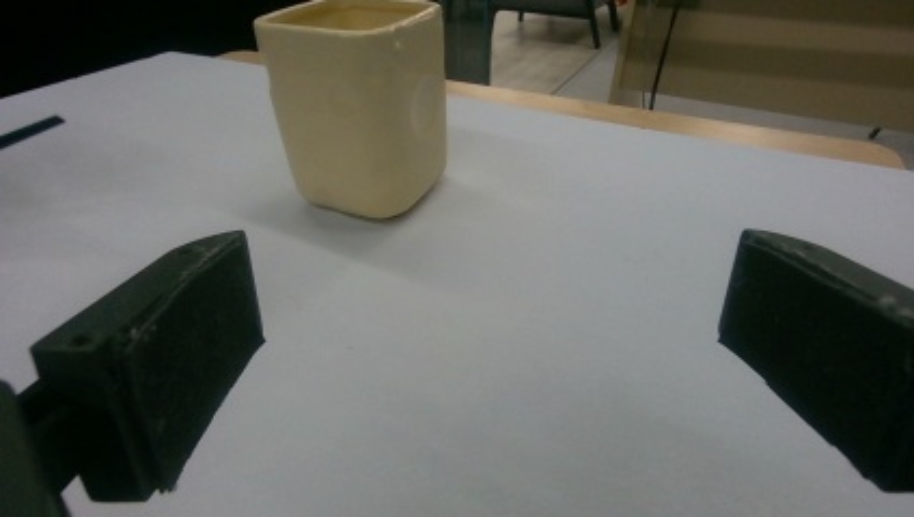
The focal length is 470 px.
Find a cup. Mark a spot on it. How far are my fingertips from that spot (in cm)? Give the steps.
Where the fingertips would meet: pixel (493, 285), depth ≈ 11.2 cm
Cup: pixel (354, 50), depth ≈ 22.3 cm
Forward = object depth − fingertip depth = 22.3 − 11.2 = 11.1 cm
Right of the fingertips ≈ -5.7 cm
Down from the fingertips ≈ -10.6 cm
Total distance = √(forward² + right² + down²) = √(11.1² + (-5.7)² + (-10.6)²) = 16.4 cm
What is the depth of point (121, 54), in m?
1.141
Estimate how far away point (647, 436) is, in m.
0.176
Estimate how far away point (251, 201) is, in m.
0.318
